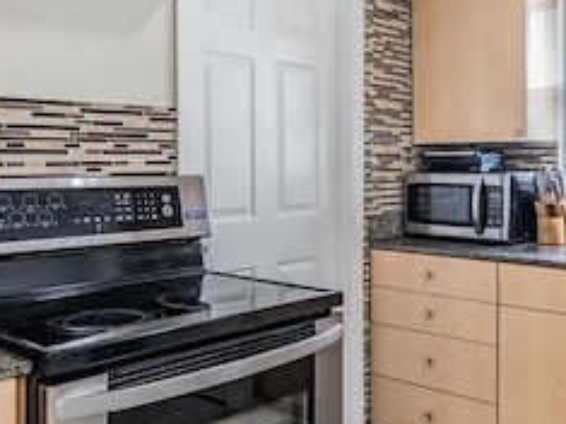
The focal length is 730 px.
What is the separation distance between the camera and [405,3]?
3264 millimetres

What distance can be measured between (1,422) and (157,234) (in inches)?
33.9

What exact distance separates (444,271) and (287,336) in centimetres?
123

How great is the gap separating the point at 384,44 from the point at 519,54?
23.2 inches

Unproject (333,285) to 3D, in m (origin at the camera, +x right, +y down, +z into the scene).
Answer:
(0.23, 0.30, 3.07)

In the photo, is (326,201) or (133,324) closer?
(133,324)

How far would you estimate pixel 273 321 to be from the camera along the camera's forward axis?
1.68 metres

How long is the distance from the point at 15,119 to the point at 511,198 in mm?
1779

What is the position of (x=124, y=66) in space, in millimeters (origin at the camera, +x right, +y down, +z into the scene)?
(-469, -446, 2278)

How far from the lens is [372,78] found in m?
3.07

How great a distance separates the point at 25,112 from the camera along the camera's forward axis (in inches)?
81.6

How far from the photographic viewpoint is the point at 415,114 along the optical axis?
3.28 m

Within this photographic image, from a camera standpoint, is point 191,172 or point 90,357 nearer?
point 90,357

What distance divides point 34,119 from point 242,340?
3.02 feet

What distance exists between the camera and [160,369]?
1.48 m

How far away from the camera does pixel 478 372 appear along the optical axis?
2.69m

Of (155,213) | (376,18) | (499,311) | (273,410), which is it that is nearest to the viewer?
(273,410)

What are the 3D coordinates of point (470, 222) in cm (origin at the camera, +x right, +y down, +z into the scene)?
(76, 4, 287)

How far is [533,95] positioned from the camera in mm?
2944

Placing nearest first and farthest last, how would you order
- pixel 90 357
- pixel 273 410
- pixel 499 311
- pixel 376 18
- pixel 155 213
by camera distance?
1. pixel 90 357
2. pixel 273 410
3. pixel 155 213
4. pixel 499 311
5. pixel 376 18

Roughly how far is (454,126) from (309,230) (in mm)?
799

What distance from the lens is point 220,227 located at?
2.62 metres
